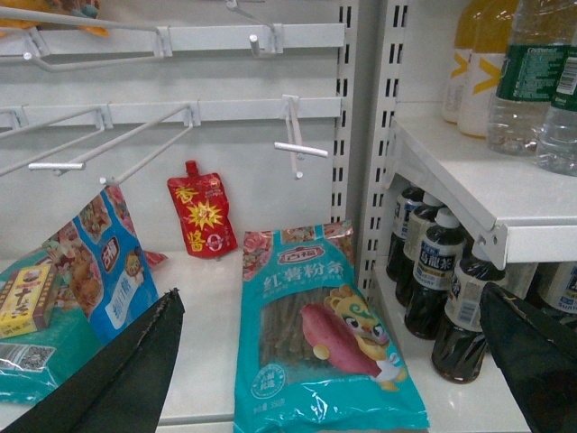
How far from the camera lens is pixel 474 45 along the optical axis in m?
0.447

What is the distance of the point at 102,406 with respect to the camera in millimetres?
64

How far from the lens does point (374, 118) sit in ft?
1.956

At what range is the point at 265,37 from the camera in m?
0.491

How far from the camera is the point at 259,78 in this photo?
0.543m

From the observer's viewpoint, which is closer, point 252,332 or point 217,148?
point 252,332

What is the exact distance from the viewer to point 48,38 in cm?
47.2

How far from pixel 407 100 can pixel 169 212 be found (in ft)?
1.475

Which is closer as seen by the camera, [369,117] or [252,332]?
[252,332]

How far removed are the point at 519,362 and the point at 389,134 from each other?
56.1 centimetres

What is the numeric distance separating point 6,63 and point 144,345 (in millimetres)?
628

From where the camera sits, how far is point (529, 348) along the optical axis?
3.24 inches

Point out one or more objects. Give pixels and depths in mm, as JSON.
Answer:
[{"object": "teal noodle packet", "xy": [321, 334], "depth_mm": 441}, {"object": "red pouch", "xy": [203, 216], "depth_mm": 638}]

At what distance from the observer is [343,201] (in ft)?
2.220

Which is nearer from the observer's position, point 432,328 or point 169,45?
point 169,45

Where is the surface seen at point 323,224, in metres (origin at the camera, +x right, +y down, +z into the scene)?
(0.051, -0.003, 0.689)

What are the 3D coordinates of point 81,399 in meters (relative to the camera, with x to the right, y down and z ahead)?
(-0.038, 0.030, 0.063)

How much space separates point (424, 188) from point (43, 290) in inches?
20.26
